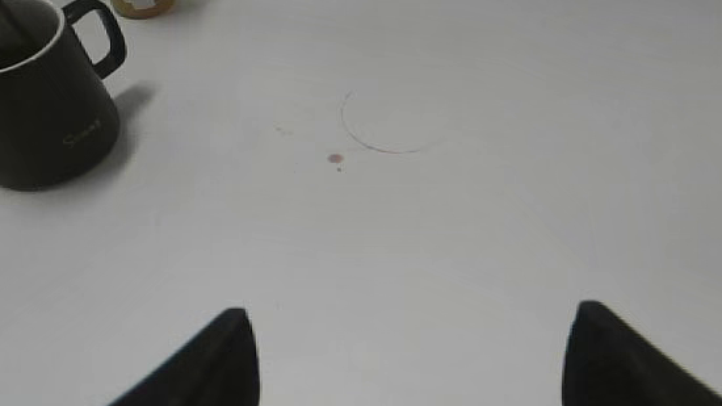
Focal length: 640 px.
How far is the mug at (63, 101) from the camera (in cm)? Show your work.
Real size: about 10.5 cm
Edges: (63, 8), (63, 183)
Size in pixels = 183 - 8 = 175 px
Distance = focal length * real size / size in pixels = 640 * 10.5 / 175 = 38.4 cm
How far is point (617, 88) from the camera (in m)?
0.496
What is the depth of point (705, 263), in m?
0.395
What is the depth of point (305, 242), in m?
0.390
